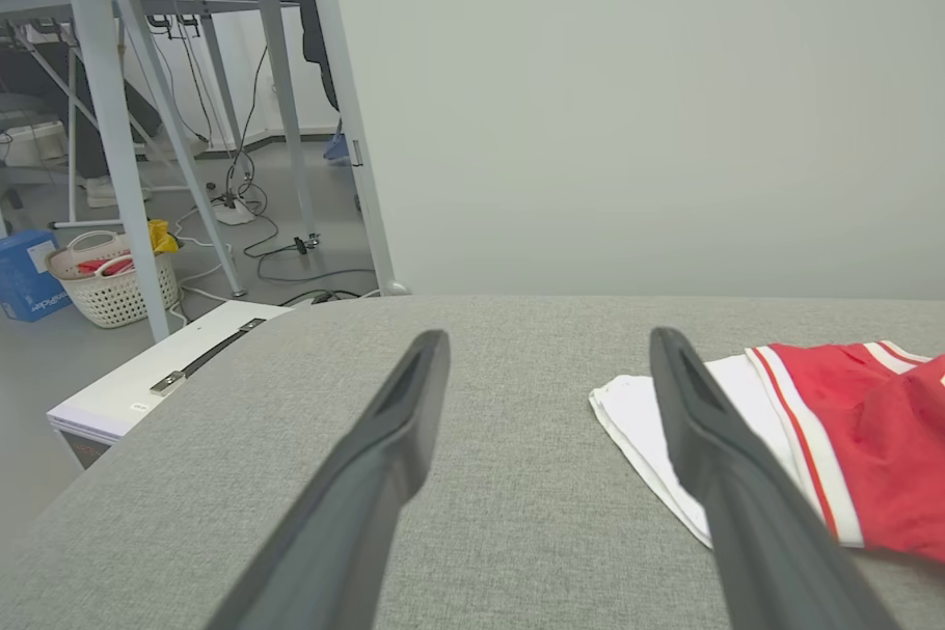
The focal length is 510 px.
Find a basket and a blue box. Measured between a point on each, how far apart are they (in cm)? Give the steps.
Basket: pixel (107, 295), depth: about 115.9 cm
Blue box: pixel (10, 258), depth: about 117.2 cm
Offset across the image: about 28.3 cm
Depth offset = 117.2 - 115.9 = 1.3 cm
Total distance = sqrt(offset across the image^2 + depth offset^2) = sqrt(28.3^2 + 1.3^2) = 28.3 cm
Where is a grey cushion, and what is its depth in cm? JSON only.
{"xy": [555, 599], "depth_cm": 21.7}
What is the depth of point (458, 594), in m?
0.222
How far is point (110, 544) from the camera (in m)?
0.260
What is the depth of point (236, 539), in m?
0.256
